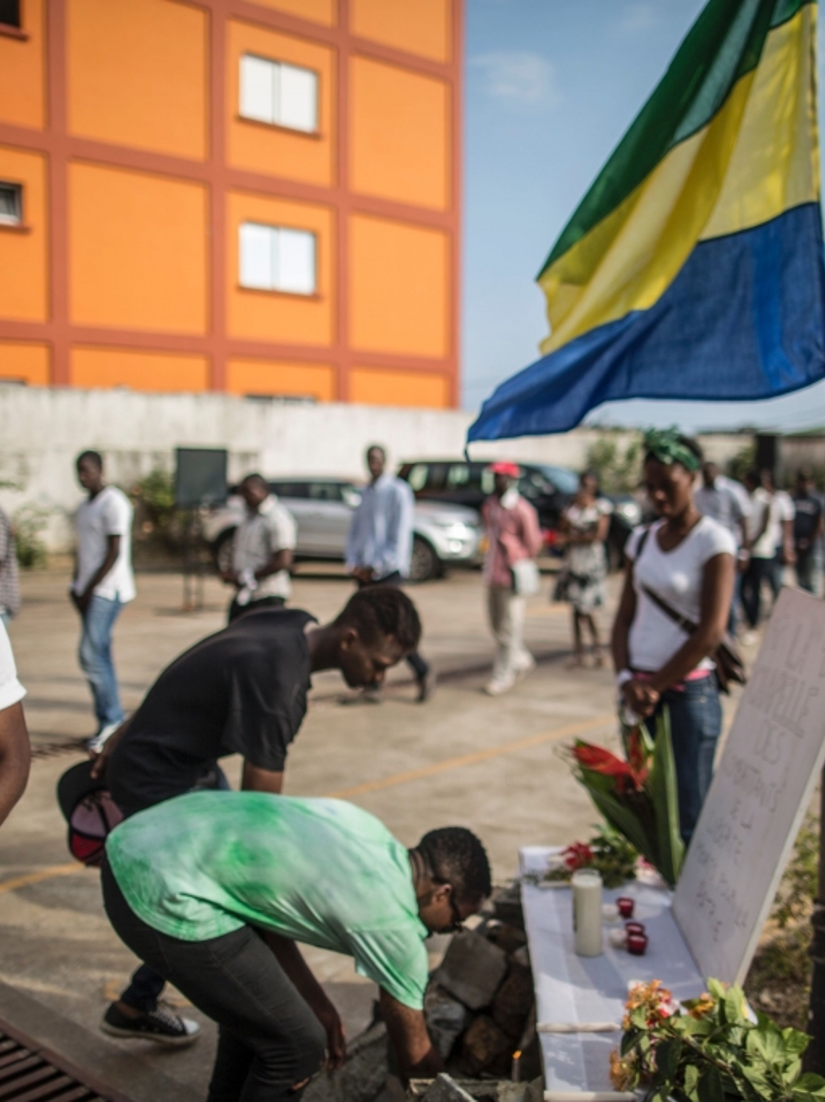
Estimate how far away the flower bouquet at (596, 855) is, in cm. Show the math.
Opposite edges: (543, 875), (635, 875)
Actual size ≈ 33.0 cm
Apparent size = 635 − 543 = 92 px
Focal length ≈ 1070 px
Depth = focal length × actual size ÷ apparent size = 1070 × 33.0 ÷ 92 = 383.8 cm
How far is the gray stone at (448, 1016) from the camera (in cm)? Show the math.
Opposite edges: (441, 988), (442, 1060)
Actual size ≈ 22.3 cm
Apparent size = √((442 − 441)² + (1060 − 988)²) = 72 px
Depth = focal length × actual size ÷ apparent size = 1070 × 22.3 ÷ 72 = 331.4 cm
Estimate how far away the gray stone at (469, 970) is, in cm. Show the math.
Opposite edges: (486, 937), (455, 998)
Actual size ≈ 22.0 cm
Apparent size = √((486 − 455)² + (998 − 937)²) = 68 px
Depth = focal length × actual size ÷ apparent size = 1070 × 22.0 ÷ 68 = 346.2 cm
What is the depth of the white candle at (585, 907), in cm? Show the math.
Opposite edges: (587, 868), (587, 957)
Actual size ≈ 26.8 cm
Apparent size = 957 − 868 = 89 px
Depth = focal length × actual size ÷ apparent size = 1070 × 26.8 ÷ 89 = 322.2 cm
